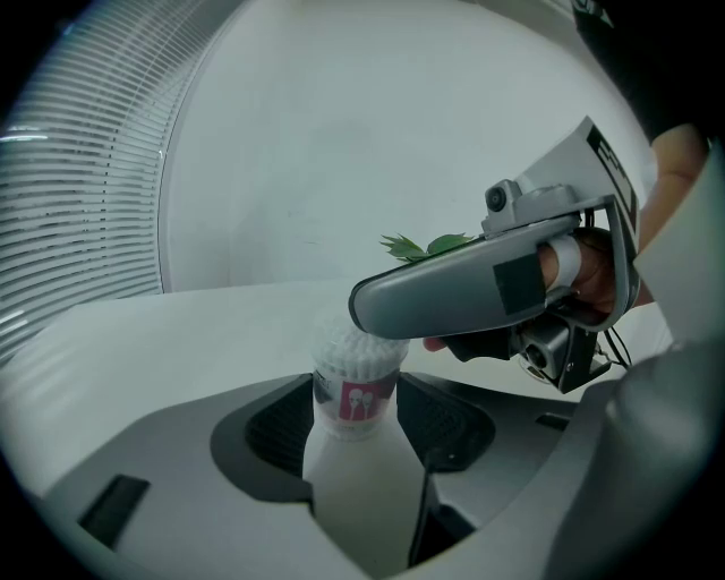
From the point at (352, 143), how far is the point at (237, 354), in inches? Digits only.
26.6
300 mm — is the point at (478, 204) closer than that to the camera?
no
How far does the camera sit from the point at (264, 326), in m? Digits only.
0.231
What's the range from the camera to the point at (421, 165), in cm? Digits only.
48.6
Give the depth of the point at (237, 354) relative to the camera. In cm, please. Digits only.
17.0
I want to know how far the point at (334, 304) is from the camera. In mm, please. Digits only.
341
